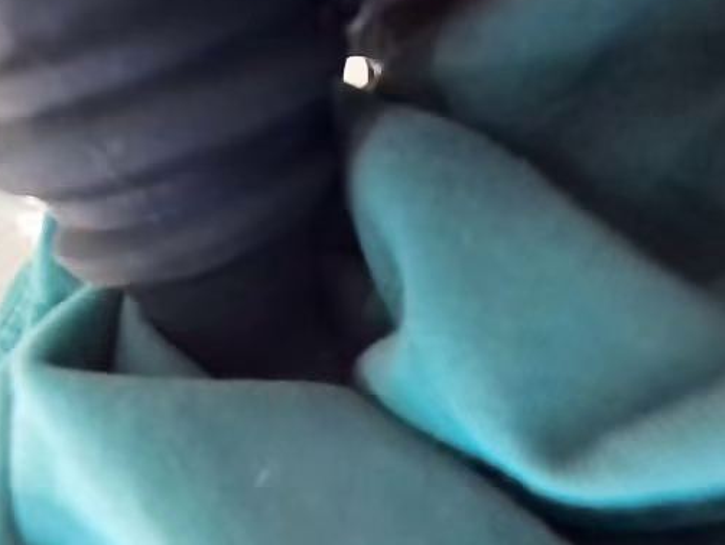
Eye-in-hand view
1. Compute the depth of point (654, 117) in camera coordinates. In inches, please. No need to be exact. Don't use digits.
two inches
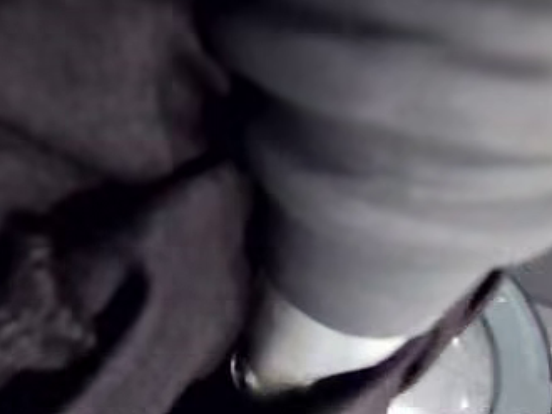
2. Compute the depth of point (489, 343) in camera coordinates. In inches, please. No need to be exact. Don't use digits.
twenty-three inches
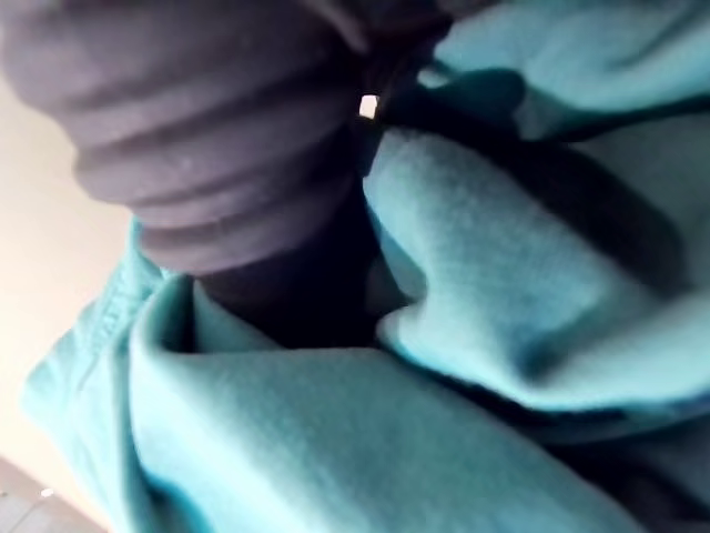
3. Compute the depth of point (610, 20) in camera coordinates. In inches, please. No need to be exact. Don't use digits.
two inches
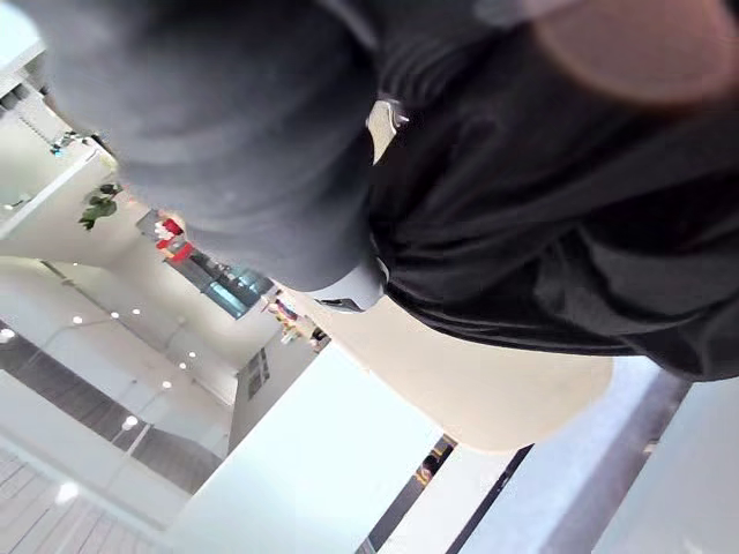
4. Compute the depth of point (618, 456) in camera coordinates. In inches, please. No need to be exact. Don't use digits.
seventeen inches
